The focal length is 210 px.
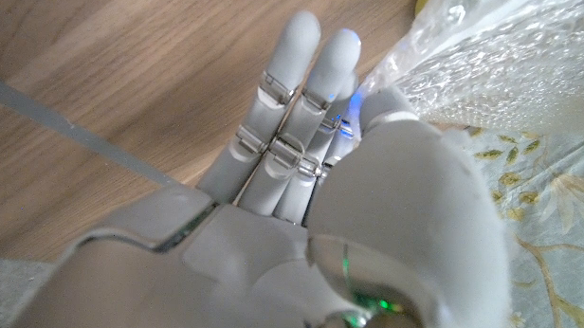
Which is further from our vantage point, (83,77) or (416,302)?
(83,77)

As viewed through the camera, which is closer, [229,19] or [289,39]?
[289,39]

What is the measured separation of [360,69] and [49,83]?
0.308 meters

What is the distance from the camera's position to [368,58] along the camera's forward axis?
0.269m

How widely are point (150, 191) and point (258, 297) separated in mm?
299

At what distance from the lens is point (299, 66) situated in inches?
3.31

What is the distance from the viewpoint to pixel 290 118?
97mm

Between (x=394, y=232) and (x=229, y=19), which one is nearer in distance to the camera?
(x=394, y=232)

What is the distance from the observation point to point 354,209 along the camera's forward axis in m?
0.057

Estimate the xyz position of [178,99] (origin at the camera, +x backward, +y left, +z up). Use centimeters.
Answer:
(-22.3, 11.7, 6.2)

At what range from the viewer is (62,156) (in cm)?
22.0

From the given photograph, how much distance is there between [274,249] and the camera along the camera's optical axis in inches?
2.61

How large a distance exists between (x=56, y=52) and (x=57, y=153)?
3.93 inches

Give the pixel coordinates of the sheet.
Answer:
(482, 59)

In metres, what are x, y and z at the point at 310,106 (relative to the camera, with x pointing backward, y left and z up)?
(-0.094, -0.008, 0.023)

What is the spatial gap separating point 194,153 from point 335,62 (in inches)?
9.36

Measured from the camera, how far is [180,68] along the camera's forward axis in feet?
0.675

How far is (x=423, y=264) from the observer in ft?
0.149
